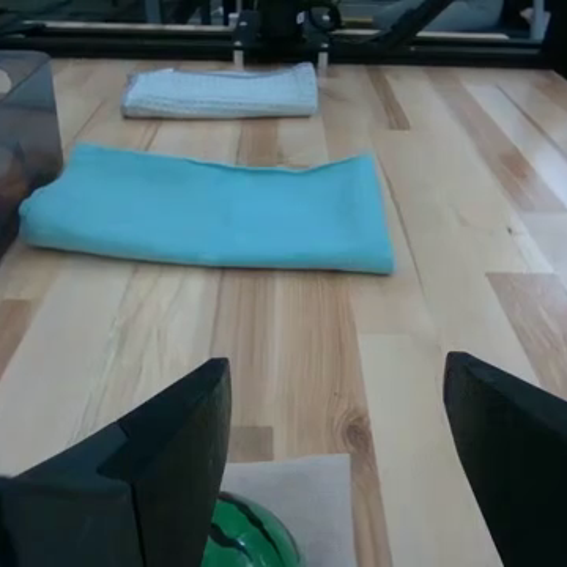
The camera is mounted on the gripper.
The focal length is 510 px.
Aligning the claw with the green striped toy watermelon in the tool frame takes 2 cm to the left and 4 cm down.
